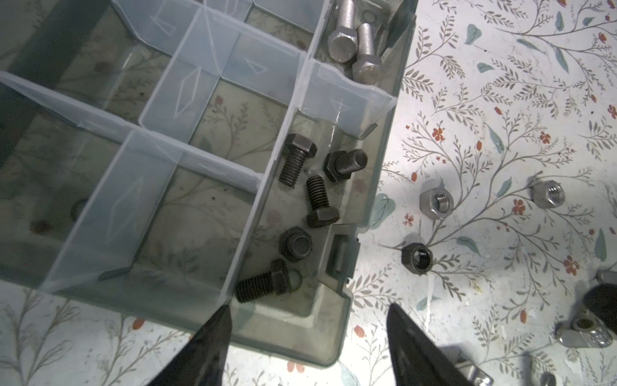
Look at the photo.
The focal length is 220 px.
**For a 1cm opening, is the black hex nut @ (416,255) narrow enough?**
no

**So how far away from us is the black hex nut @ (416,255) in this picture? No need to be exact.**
18cm

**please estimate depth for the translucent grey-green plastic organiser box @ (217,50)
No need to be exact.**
14cm

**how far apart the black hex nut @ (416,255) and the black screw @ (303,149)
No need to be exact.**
12cm

